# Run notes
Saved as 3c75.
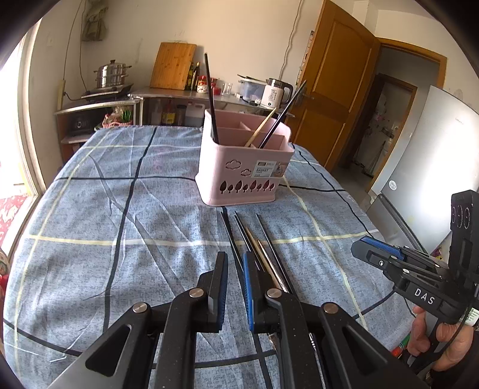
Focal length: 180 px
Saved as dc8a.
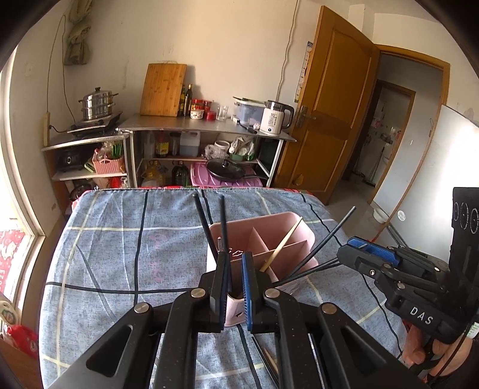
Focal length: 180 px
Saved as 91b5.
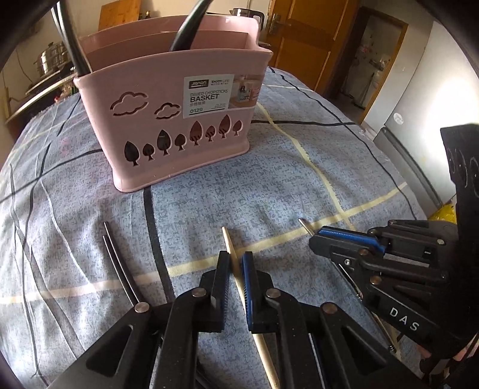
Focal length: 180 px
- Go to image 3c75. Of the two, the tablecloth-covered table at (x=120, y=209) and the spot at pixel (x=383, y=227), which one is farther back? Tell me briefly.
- The spot at pixel (x=383, y=227).
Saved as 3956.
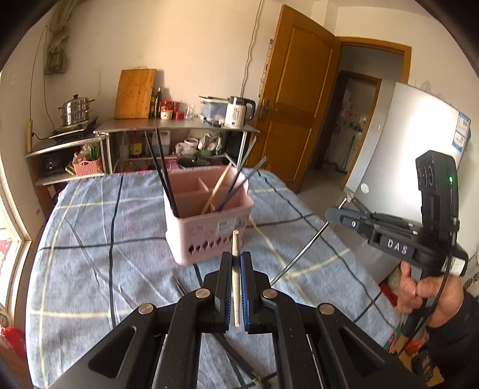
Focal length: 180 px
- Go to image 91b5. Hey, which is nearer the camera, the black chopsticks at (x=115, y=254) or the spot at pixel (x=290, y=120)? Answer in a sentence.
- That's the black chopsticks at (x=115, y=254).
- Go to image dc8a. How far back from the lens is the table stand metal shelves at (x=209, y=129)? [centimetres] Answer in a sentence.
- The table stand metal shelves at (x=209, y=129) sit about 106 cm away.
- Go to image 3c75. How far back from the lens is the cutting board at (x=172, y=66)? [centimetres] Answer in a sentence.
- The camera is 109 cm from the cutting board at (x=172, y=66).
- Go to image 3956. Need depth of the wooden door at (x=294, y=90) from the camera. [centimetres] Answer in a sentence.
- It's roughly 131 cm from the lens.
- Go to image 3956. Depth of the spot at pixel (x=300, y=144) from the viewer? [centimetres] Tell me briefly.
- Somewhere near 172 cm.
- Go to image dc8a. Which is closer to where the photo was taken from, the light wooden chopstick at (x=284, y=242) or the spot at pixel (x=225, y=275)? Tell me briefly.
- Looks like the spot at pixel (x=225, y=275).
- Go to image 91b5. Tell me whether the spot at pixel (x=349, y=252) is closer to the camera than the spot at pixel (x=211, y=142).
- yes
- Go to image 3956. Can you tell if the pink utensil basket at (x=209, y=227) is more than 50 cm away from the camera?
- no
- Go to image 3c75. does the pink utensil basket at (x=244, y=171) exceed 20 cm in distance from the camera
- yes
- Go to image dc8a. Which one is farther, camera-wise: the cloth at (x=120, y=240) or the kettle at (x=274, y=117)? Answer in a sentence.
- The kettle is farther.
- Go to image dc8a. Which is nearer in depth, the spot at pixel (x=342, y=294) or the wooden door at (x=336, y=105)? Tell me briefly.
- The spot at pixel (x=342, y=294), it seems.
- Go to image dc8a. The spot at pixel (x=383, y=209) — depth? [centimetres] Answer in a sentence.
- The camera is 217 cm from the spot at pixel (x=383, y=209).
